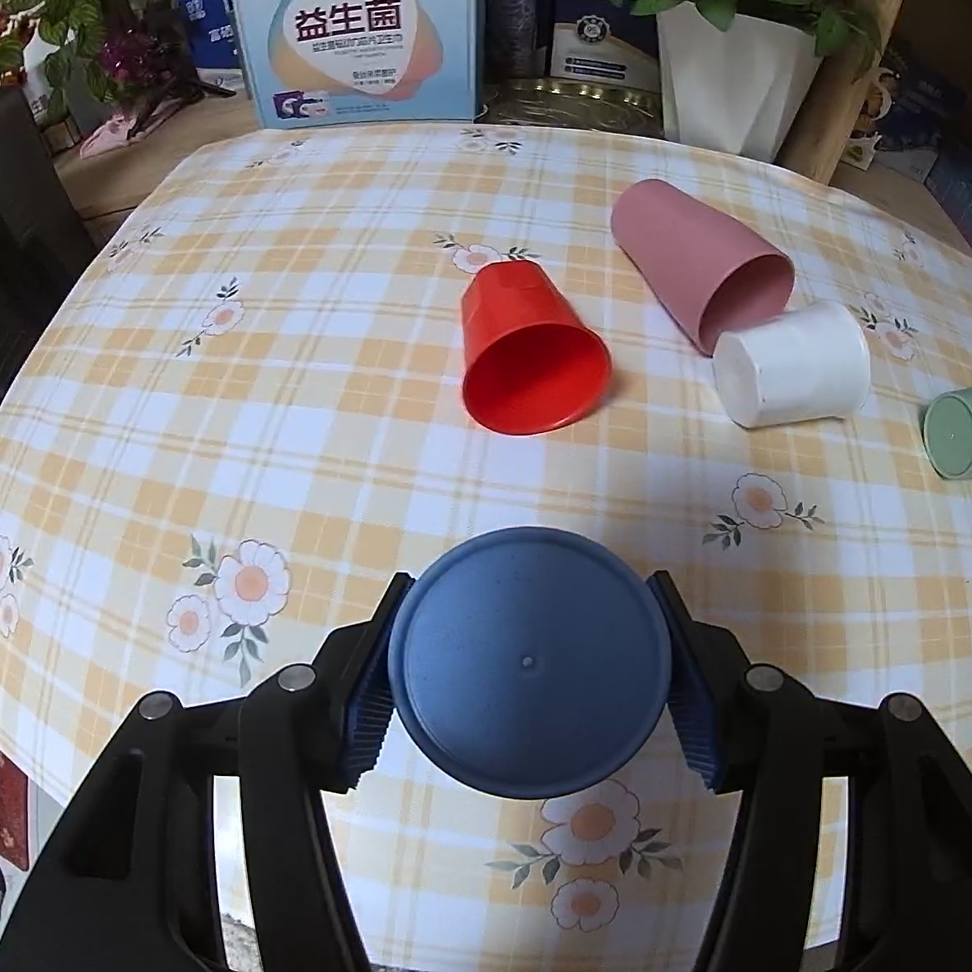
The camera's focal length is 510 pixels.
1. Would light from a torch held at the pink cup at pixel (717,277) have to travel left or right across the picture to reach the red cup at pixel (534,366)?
left
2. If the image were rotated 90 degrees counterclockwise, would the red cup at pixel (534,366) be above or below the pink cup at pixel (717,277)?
below
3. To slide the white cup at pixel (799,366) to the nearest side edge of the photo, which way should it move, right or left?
right
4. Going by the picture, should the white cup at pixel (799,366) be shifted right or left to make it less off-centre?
left
